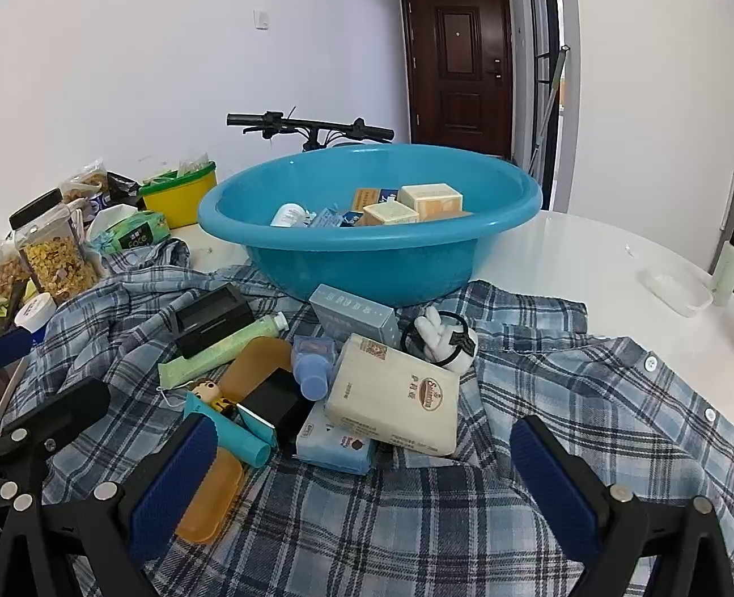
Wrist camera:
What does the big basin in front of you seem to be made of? Plastic
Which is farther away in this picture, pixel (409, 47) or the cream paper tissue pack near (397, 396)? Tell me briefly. Pixel (409, 47).
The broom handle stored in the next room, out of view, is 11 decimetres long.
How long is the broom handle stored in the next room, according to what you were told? 11 decimetres
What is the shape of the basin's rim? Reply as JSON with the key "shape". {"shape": "round"}
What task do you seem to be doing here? I seem to be sorting small items between the pile on the cloth and the basin.
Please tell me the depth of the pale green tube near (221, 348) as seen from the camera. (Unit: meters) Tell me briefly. Looks like 0.259 m.
